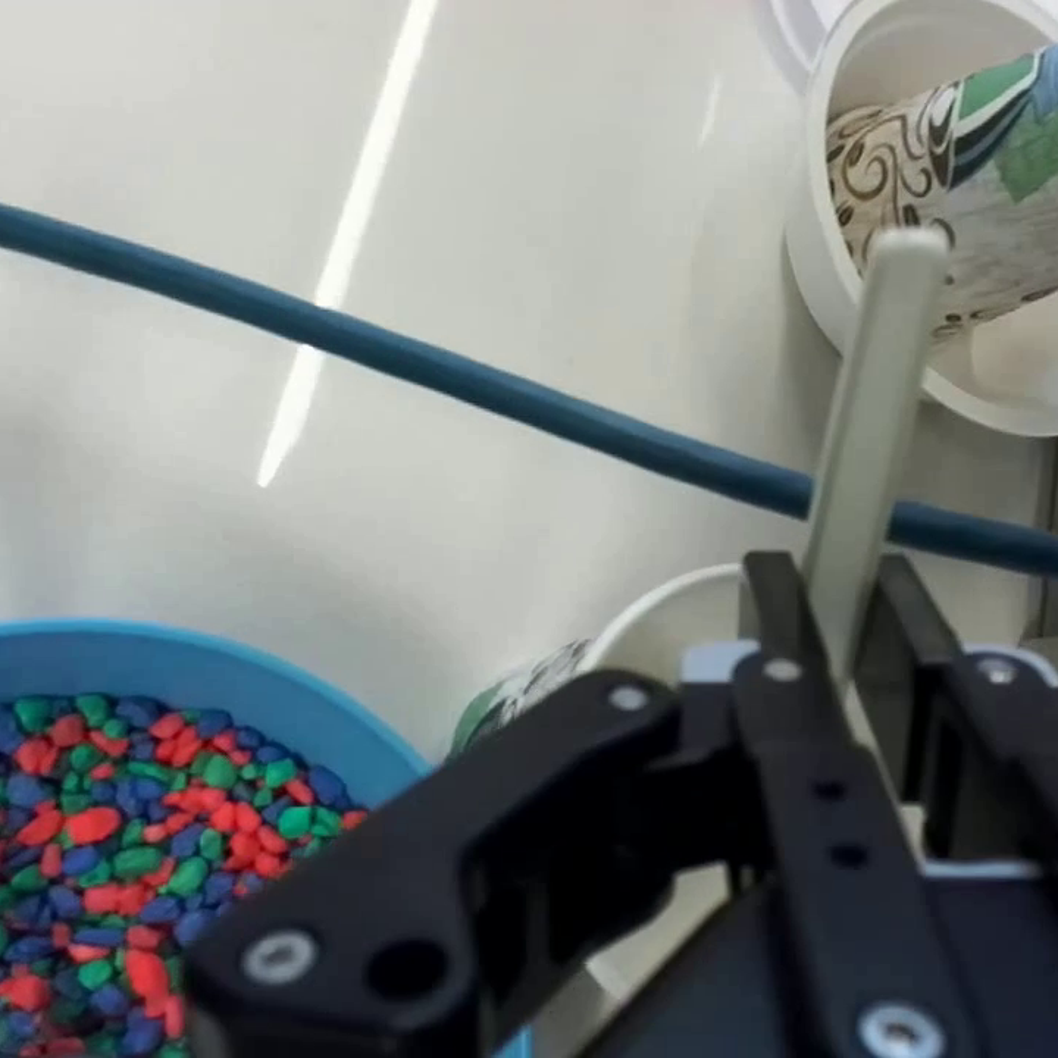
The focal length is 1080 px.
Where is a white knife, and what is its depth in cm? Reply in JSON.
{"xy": [869, 428], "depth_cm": 15.3}
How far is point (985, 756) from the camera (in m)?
0.121
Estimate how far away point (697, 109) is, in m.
0.359
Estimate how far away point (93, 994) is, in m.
0.214
